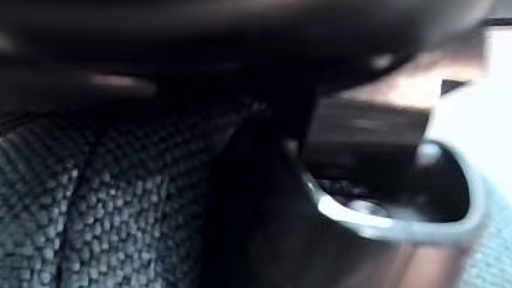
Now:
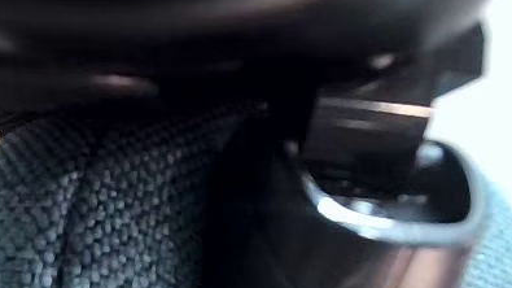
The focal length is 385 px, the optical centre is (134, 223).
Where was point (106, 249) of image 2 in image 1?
moved
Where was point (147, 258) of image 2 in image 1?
moved
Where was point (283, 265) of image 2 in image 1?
on the gripper
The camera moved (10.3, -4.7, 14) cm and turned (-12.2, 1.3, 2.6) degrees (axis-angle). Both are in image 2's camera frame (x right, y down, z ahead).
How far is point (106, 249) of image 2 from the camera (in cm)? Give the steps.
Same point in image 1: it moved, so can't triangulate
Estimated depth: about 5.1 cm
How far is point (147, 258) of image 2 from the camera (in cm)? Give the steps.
Same point in image 1: it moved, so can't triangulate
Estimated depth: about 5.2 cm
